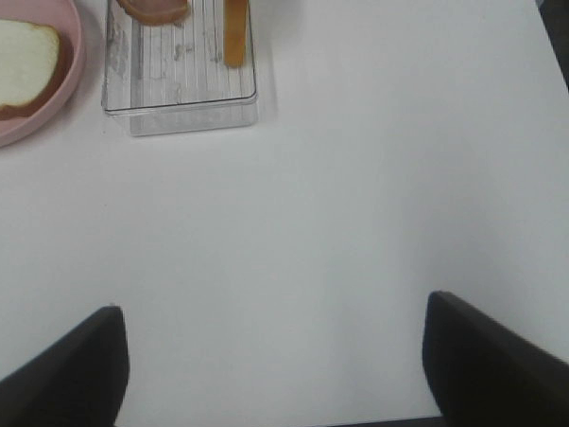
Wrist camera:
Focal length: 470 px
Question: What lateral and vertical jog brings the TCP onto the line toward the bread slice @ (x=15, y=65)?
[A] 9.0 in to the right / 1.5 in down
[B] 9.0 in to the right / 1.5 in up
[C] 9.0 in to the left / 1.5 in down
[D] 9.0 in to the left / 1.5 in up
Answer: [D]

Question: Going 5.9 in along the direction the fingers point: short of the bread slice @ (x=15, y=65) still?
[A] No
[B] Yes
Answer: [B]

